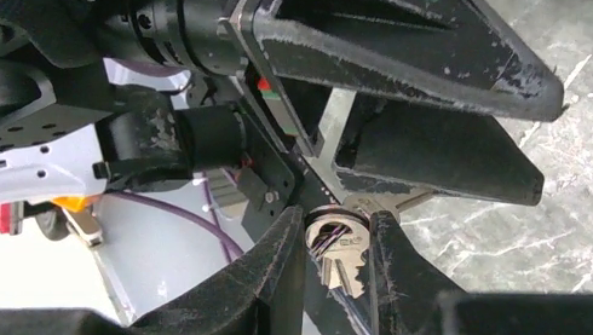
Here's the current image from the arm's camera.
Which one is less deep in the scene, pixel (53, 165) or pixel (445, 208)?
Pixel (445, 208).

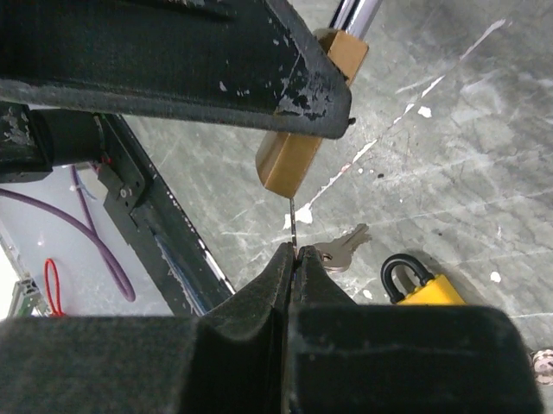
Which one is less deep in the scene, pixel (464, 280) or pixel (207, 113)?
Pixel (207, 113).

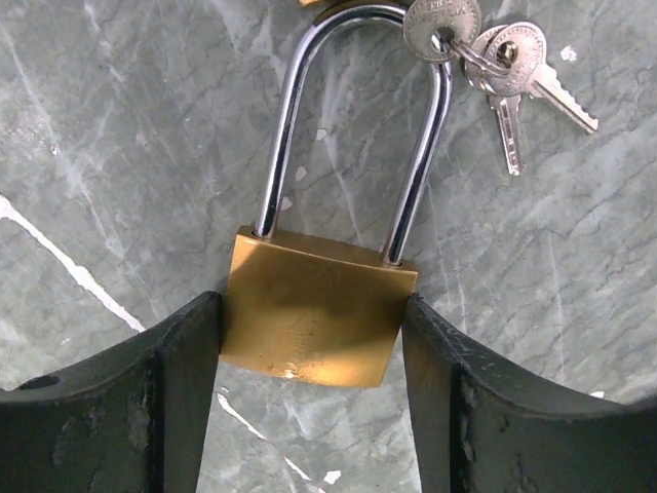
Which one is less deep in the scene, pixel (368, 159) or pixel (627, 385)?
Pixel (368, 159).

